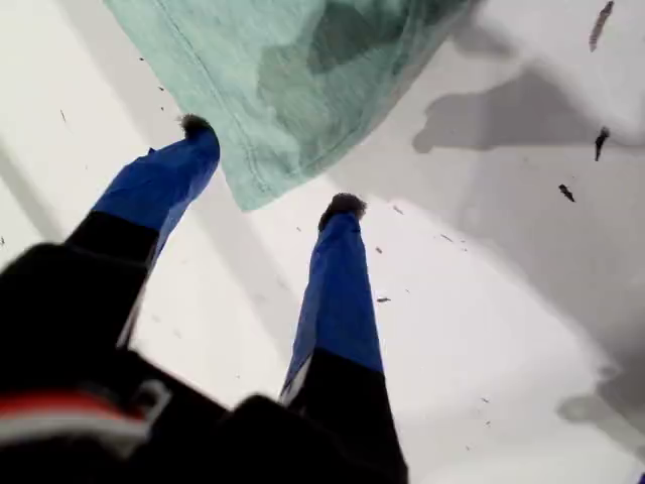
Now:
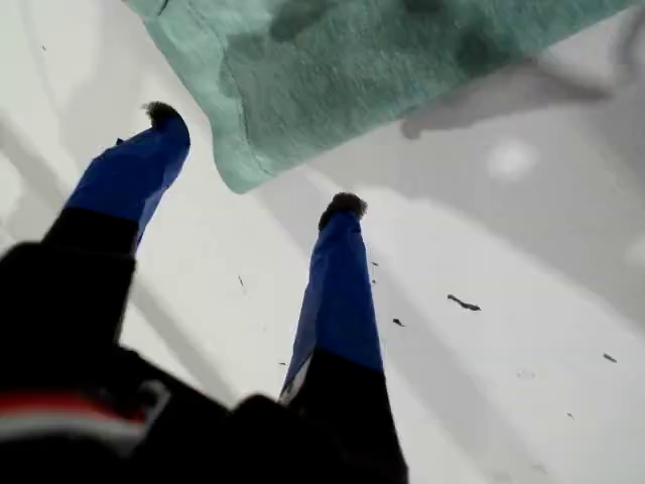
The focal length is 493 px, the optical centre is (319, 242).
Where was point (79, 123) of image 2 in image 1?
out of view
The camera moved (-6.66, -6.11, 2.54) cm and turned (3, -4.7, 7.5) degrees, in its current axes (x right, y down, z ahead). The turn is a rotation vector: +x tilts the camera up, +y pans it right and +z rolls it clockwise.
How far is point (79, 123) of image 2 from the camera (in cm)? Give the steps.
Match in image 1: out of view, so can't triangulate
Depth by eye: about 23.0 cm
